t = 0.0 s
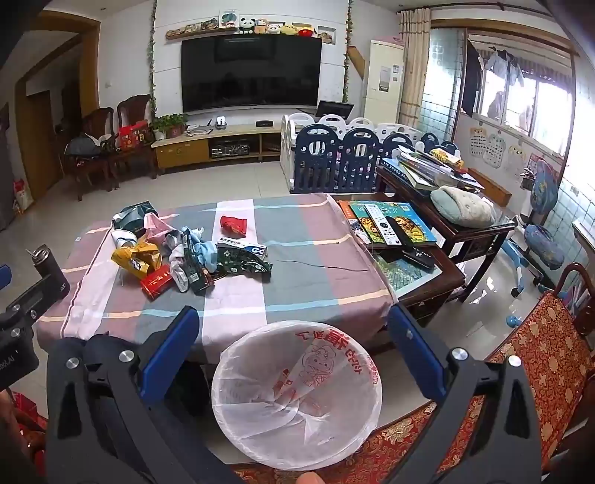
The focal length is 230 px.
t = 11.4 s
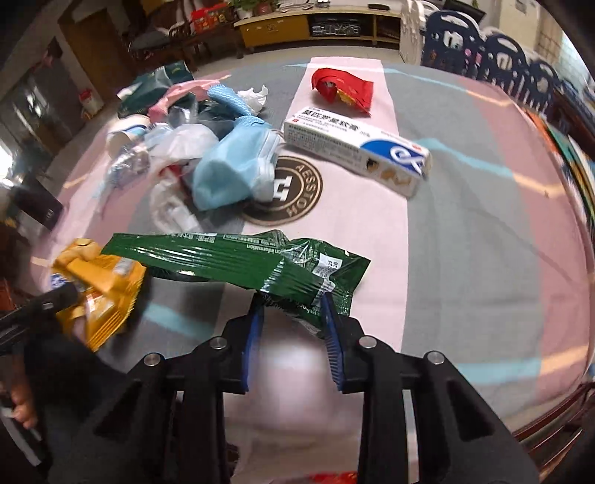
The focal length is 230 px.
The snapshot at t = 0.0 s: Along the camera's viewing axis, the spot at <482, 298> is 3.4 ft out.
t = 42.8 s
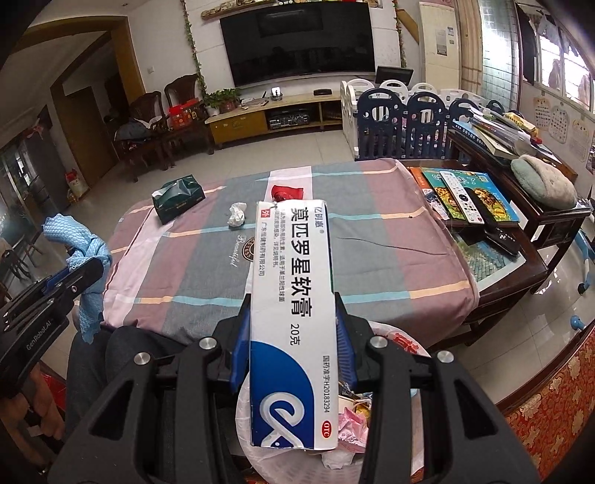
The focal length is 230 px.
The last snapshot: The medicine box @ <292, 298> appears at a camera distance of 0.3 ft.
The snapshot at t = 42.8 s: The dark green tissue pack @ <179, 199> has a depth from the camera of 2.0 ft.
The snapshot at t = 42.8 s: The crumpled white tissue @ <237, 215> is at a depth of 1.7 ft.
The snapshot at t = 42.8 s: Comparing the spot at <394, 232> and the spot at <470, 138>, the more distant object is the spot at <470, 138>.
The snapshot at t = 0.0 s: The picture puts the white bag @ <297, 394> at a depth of 1.5 ft.
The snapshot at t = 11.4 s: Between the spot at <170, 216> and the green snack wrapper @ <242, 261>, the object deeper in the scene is the spot at <170, 216>.
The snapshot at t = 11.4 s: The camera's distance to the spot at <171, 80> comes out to 0.9 ft.
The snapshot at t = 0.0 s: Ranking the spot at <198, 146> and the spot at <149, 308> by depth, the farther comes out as the spot at <198, 146>.
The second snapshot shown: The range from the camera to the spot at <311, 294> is 0.4 ft.
